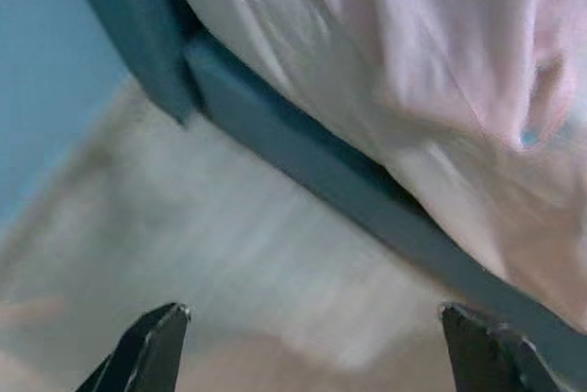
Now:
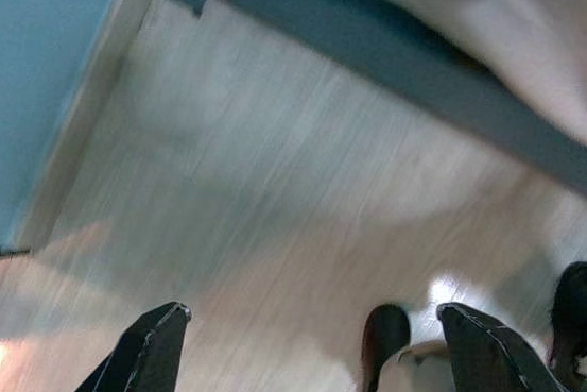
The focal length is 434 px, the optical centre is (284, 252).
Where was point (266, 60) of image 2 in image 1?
[238, 173]
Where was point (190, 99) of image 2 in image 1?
[162, 197]
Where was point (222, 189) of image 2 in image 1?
[177, 283]
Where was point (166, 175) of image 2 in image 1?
[125, 263]
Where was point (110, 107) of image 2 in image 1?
[85, 193]
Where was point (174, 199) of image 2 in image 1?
[129, 286]
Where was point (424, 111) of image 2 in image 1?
[372, 237]
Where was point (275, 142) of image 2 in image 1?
[235, 247]
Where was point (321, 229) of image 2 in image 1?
[267, 334]
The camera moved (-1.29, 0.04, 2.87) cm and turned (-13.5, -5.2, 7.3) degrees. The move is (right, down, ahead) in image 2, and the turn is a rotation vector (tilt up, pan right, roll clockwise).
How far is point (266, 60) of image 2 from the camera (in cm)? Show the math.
In image 1: (238, 173)
Lens distortion: small
Corrected for the turn = (238, 173) rotated by (13.5, 5.2, -7.3) degrees = (259, 66)
Shift in x = 259 - 266 = -7 px, too small to triangulate
Estimated depth: about 61.3 cm
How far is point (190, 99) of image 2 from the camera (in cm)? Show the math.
In image 1: (162, 197)
Lens distortion: small
Corrected for the turn = (162, 197) rotated by (13.5, 5.2, -7.3) degrees = (185, 105)
Shift in y = 105 - 99 = 6 px, too small to triangulate
Estimated depth: about 62.7 cm
